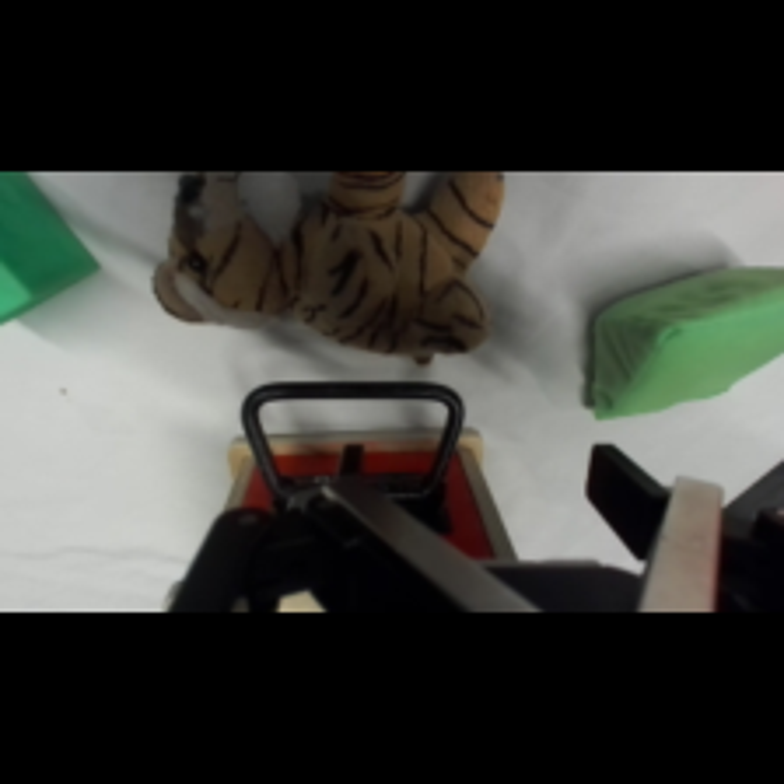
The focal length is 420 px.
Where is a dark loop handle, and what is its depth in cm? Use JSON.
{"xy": [250, 411], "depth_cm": 19.6}
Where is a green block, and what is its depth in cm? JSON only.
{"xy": [694, 337], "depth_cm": 18.1}
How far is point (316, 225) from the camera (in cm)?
18.1
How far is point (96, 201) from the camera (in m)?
0.20
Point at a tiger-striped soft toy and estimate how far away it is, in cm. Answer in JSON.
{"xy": [362, 271], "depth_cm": 13.8}
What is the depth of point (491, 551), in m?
0.20
